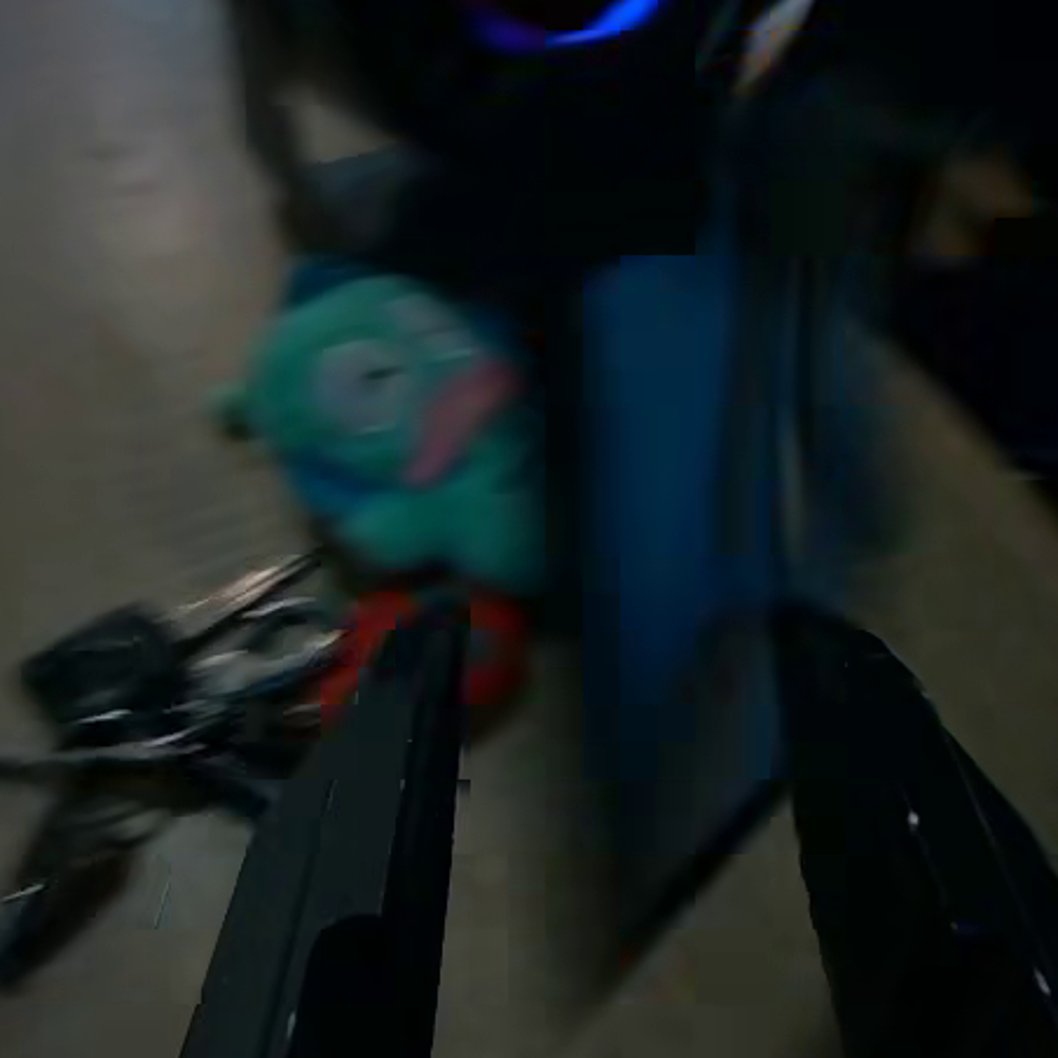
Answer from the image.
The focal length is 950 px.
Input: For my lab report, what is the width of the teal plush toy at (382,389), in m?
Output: 0.08 meters
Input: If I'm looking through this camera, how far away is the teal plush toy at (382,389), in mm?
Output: 236 millimeters
